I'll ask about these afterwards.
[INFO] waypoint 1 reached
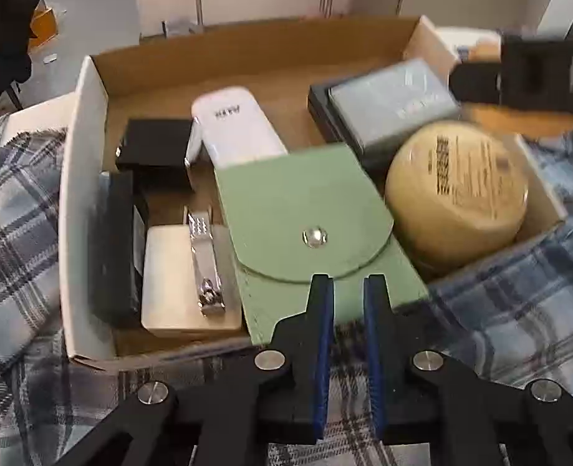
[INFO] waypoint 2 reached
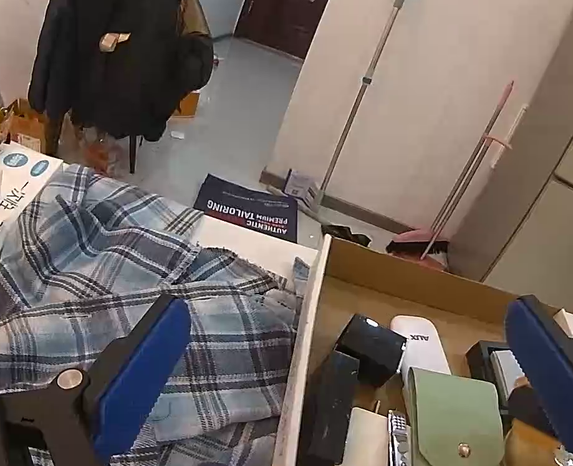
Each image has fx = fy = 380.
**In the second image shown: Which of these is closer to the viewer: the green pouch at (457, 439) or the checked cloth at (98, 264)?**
That would be the green pouch.

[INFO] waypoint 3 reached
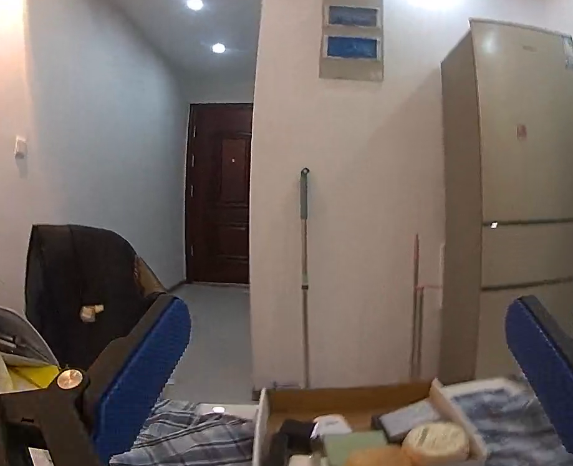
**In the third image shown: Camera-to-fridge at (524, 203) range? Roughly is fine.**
Approximately 1252 mm.

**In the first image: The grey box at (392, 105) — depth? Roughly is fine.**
Approximately 199 mm.

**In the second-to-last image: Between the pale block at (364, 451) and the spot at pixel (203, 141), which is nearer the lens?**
It's the pale block at (364, 451).

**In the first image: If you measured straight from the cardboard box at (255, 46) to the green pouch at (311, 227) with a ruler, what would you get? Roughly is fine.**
Around 144 mm.

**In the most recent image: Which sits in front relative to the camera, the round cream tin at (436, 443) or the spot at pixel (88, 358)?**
The round cream tin at (436, 443) is closer to the camera.

